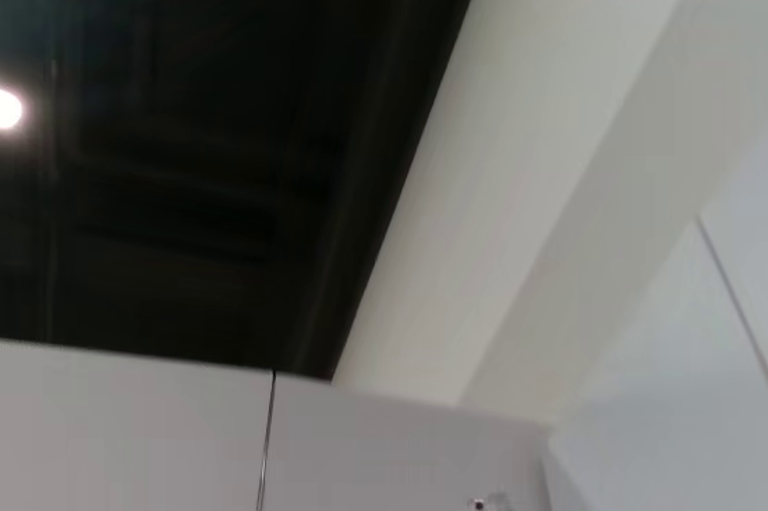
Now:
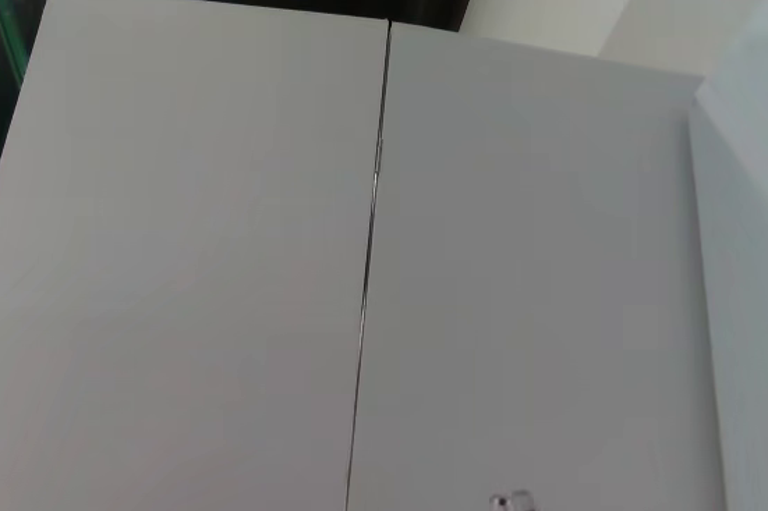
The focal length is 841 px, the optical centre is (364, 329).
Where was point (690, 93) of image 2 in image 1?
[543, 439]
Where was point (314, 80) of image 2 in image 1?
[201, 425]
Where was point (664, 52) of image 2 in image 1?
[519, 393]
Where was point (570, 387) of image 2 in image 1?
out of view
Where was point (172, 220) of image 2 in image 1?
out of view
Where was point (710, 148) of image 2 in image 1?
[564, 491]
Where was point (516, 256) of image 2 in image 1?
out of view
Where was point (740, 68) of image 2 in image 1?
[581, 423]
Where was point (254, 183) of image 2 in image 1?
out of view
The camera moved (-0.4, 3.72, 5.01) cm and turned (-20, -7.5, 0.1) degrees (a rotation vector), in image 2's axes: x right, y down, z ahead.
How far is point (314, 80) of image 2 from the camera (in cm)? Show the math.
Match in image 1: (201, 425)
Lens distortion: small
Without the rotation = (201, 425) rotated by (20, 7.5, -0.1) degrees = (312, 128)
Disparity in y = 128 − 80 = 48 px
Pixels from centre = 128 − 329 = -201 px
Depth = (focal length × move down − pixels from centre × move ahead) ÷ disparity = (841 × 3.72 − (-201) × 5.01) ÷ 48 = (3128.52 − (-1007.01)) ÷ 48 = 4135.53 ÷ 48 = 86.2 cm
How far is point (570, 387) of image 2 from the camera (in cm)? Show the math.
Match in image 1: out of view, so can't triangulate
Estimated depth ≈ 80.4 cm
